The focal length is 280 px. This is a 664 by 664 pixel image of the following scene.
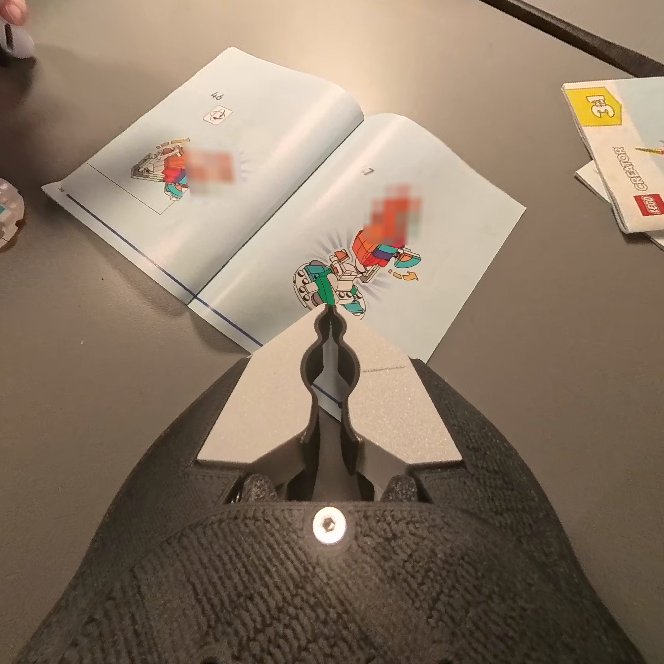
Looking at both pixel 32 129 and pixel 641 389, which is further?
pixel 32 129

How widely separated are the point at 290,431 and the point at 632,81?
333 mm

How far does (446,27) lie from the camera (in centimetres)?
22.2

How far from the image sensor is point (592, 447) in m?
0.136

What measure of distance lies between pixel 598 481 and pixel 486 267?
118 mm

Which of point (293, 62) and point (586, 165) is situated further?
point (293, 62)

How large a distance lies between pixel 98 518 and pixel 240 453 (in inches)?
4.68

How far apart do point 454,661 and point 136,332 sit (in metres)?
0.175

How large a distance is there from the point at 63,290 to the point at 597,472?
0.968 ft

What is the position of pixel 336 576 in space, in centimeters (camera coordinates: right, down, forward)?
(0.1, 3.9, 4.4)

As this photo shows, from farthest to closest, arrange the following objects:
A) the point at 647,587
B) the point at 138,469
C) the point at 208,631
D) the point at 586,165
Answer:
the point at 586,165
the point at 647,587
the point at 138,469
the point at 208,631

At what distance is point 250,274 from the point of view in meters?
0.162

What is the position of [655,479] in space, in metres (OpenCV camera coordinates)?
(0.153, 0.070, 0.132)

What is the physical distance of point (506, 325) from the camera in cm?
15.3

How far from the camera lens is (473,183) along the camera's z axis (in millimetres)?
180

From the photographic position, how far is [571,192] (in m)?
0.178

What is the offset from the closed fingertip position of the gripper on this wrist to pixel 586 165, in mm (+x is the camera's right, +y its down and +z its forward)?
(166, -95, 29)

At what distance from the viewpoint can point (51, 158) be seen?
18.6 cm

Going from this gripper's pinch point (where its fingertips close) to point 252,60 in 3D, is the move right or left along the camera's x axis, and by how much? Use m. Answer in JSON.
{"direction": "left", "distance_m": 0.060}

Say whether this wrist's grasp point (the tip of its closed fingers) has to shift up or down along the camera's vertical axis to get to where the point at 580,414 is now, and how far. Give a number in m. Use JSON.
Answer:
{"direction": "down", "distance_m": 0.055}

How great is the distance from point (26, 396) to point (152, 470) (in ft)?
0.462

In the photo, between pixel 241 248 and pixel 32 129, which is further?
pixel 32 129

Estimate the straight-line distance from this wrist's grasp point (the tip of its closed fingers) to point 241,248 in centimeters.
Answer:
6.7

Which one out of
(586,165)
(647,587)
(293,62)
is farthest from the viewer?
(293,62)

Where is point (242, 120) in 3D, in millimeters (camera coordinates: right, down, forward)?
(-62, -145, 191)

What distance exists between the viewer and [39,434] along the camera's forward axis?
13.8 cm

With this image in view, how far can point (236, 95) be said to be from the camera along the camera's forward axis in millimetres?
200
